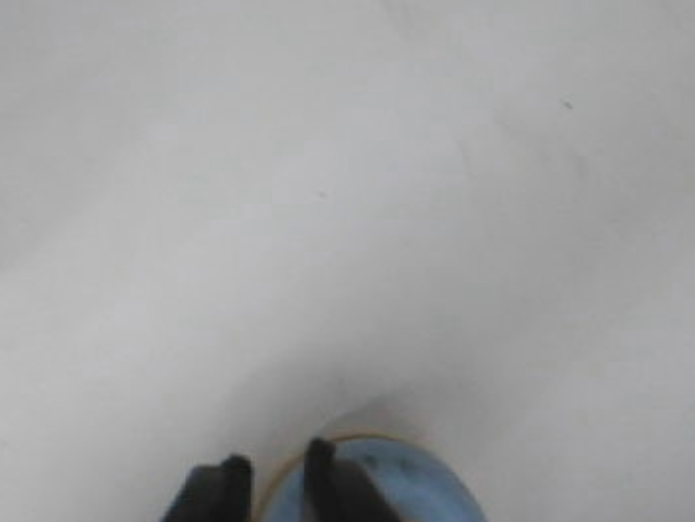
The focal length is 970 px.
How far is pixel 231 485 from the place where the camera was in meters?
0.12

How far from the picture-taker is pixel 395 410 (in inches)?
10.42

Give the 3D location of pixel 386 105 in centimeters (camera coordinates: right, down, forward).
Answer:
(1.1, -4.6, 28.9)

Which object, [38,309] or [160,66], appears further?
[160,66]

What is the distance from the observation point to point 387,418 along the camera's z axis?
264mm

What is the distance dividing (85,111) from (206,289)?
0.204ft

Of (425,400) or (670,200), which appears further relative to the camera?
(670,200)

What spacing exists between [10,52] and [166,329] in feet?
0.30

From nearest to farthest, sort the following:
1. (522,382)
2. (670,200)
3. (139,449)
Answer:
(139,449) < (522,382) < (670,200)

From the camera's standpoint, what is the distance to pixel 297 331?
267 millimetres

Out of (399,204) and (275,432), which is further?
(399,204)

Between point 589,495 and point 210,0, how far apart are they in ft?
0.58

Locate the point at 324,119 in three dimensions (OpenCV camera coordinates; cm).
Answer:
(-0.7, -4.1, 28.5)

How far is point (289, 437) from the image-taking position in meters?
0.26

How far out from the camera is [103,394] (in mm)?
254

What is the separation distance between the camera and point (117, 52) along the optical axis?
0.28 meters

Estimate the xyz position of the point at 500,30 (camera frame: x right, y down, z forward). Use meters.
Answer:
(0.046, -0.069, 0.301)

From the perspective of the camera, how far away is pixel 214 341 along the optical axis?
0.861 feet

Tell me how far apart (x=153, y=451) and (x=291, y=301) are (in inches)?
2.19

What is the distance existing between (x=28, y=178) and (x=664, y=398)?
7.39 inches

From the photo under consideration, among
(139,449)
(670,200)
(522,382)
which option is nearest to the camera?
(139,449)

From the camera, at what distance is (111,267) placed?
26.3cm

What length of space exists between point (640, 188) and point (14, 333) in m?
0.18
